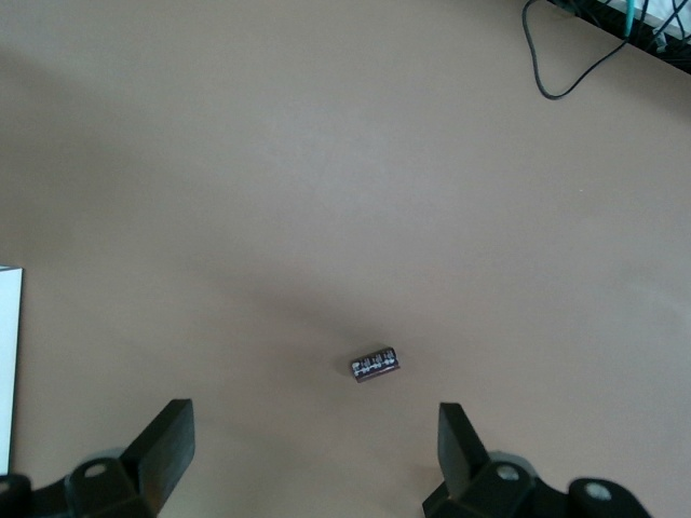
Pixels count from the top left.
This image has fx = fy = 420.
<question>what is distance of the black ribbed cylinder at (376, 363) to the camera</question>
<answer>Roughly 22.0 inches.</answer>
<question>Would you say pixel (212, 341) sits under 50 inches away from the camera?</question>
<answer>Yes.</answer>
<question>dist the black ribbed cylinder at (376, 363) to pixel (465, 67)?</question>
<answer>Roughly 16.1 inches.</answer>
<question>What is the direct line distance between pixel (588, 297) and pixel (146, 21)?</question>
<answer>Roughly 27.4 inches.</answer>
